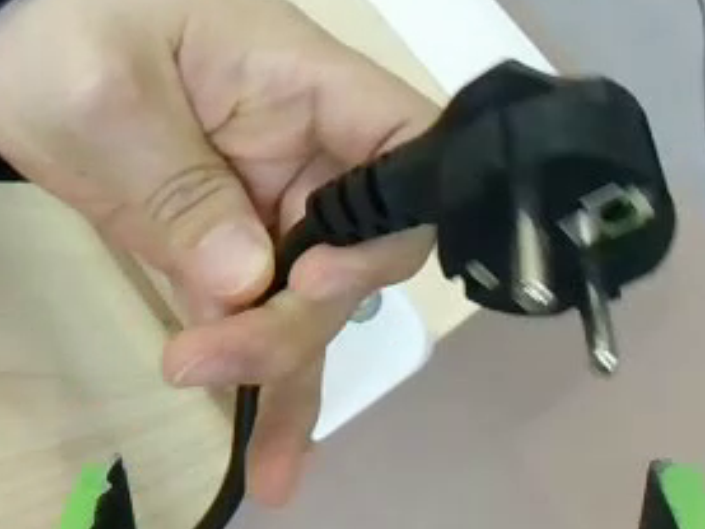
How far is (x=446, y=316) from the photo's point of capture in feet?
1.21

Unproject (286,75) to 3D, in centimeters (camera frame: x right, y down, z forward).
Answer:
(-1.5, -4.2, 20.0)

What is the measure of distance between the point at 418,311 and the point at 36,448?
18.2cm

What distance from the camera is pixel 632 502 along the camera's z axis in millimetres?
405

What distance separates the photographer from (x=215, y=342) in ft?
0.65

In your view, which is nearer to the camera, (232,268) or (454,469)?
(232,268)

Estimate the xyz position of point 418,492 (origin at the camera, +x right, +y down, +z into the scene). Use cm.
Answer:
(3.1, 10.6, 42.1)

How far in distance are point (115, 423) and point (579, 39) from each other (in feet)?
3.78

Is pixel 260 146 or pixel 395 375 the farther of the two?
pixel 395 375

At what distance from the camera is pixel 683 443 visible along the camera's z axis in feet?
1.32

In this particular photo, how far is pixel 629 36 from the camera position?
1.27 meters

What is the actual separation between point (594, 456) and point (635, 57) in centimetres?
99.1

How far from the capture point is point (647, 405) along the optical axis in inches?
15.98

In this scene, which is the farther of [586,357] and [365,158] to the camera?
[586,357]

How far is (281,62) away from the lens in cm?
19.9

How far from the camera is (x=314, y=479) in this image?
0.43 m

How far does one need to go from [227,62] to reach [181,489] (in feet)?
0.50
